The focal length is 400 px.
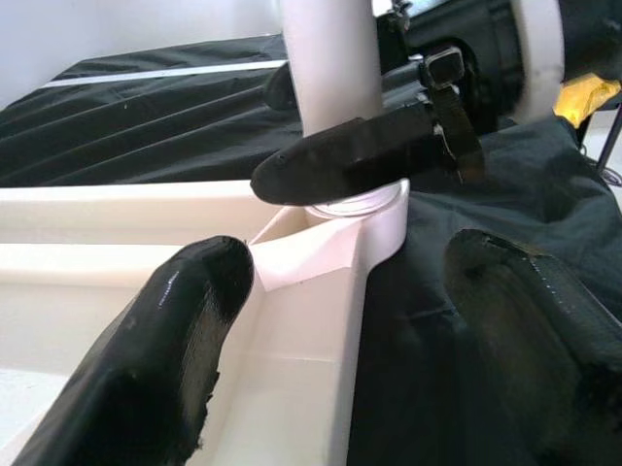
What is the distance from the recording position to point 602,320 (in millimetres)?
60

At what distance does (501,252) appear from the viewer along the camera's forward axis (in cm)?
7.6

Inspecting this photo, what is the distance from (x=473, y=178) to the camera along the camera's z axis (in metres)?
0.133

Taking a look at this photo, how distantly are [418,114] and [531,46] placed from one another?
0.039 m

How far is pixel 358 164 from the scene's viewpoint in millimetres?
131

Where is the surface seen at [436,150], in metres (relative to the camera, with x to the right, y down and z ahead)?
(0.040, -0.027, 0.130)

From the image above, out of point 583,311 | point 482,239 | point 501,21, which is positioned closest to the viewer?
point 583,311

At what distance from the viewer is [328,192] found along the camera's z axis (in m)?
0.139

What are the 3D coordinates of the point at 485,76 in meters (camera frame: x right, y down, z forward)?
(0.056, -0.052, 0.130)

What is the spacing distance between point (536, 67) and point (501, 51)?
1.2 cm

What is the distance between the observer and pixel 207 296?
72mm

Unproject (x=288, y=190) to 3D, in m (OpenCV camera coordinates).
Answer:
(-0.010, -0.015, 0.142)

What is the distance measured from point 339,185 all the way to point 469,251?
5.9 centimetres

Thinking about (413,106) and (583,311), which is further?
(413,106)

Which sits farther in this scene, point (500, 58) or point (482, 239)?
point (500, 58)

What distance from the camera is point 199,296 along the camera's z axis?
70 millimetres

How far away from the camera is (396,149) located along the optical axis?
0.130 meters

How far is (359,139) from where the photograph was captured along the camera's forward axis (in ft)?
0.429

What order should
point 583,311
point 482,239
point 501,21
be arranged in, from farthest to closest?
point 501,21 > point 482,239 > point 583,311

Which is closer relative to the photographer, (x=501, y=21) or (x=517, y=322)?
(x=517, y=322)

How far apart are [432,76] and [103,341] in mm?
123

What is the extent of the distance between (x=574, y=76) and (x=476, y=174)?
1.80 inches
